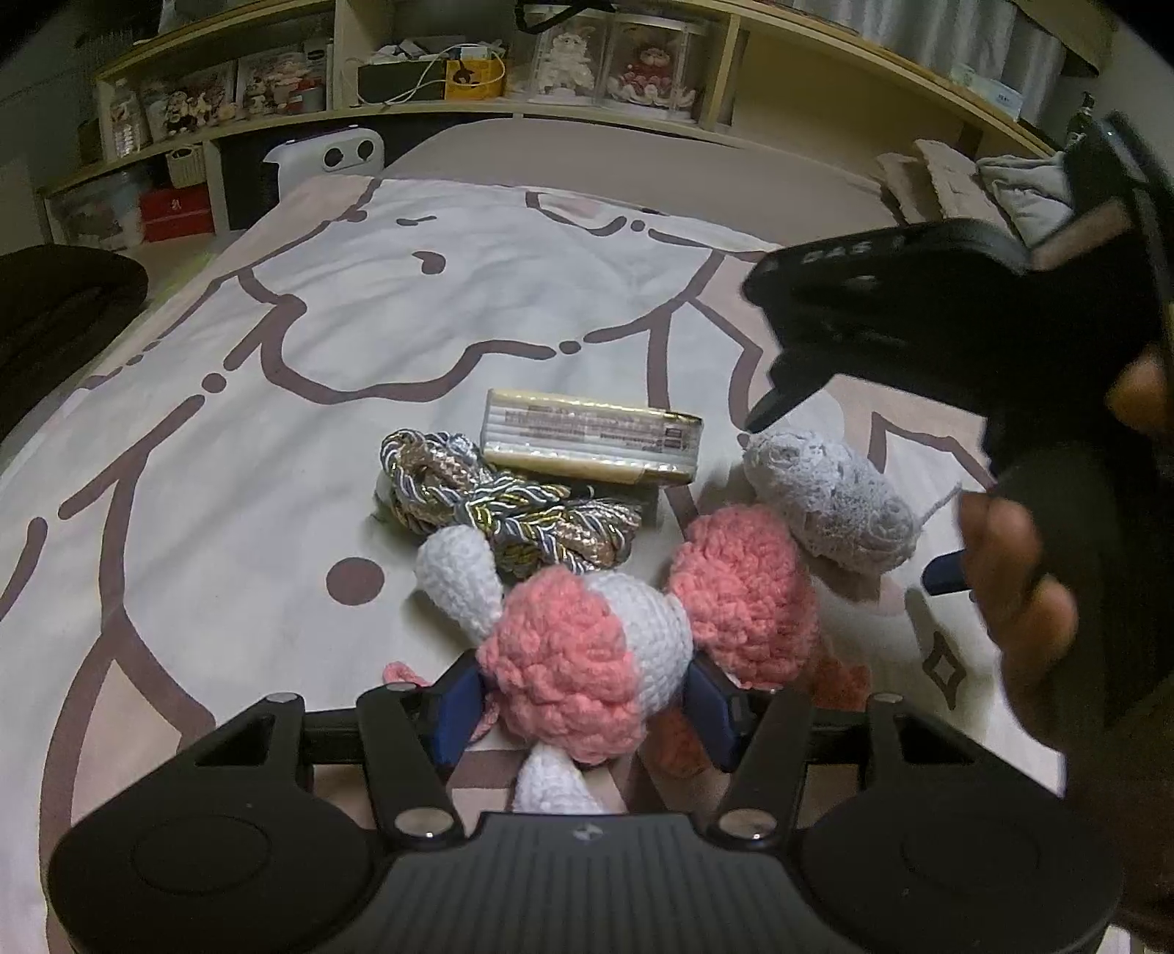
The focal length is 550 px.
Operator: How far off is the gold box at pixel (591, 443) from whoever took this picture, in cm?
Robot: 18.1 cm.
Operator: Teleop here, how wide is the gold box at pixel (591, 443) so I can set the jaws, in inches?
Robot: 1.1 in.
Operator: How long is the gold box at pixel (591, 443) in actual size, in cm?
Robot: 7.5 cm.
